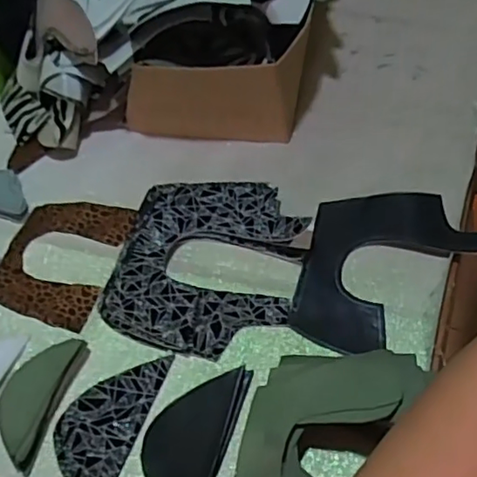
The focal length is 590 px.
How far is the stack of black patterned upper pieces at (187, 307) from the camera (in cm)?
59.4
